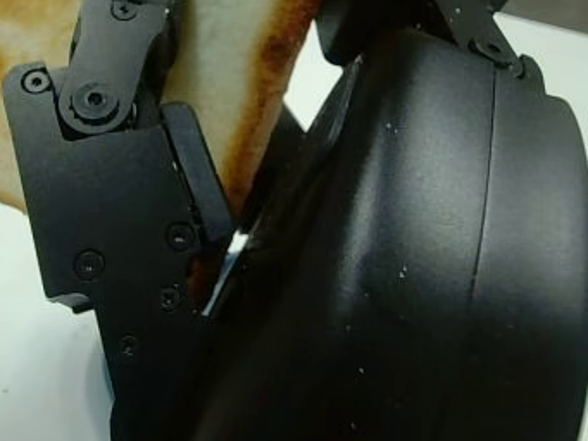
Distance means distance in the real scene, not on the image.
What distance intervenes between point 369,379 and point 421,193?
2.2 centimetres

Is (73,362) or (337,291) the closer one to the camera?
(337,291)

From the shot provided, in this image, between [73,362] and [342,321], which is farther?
[73,362]

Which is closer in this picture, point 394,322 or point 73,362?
point 394,322

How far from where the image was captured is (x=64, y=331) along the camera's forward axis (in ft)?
0.776

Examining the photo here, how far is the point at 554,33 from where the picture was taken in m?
0.548

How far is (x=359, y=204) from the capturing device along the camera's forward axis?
62 millimetres

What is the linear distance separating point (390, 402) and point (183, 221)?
1.34 inches

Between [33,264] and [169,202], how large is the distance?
0.684 feet

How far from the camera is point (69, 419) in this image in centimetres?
22.0

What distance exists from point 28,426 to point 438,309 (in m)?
0.211

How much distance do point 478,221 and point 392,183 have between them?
0.011 m

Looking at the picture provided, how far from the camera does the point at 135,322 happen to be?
69 millimetres

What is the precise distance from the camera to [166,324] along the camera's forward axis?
0.070 m

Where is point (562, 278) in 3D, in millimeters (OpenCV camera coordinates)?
(31, 6, 66)

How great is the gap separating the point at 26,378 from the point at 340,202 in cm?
21.1

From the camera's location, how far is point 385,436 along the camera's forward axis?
56mm

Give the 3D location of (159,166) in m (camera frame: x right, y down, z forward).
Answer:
(-0.019, -0.008, 0.072)

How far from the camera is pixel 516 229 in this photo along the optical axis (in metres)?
0.067

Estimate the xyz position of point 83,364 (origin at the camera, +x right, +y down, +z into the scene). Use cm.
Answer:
(-9.4, 6.5, 23.2)

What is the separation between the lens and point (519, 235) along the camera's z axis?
66 millimetres
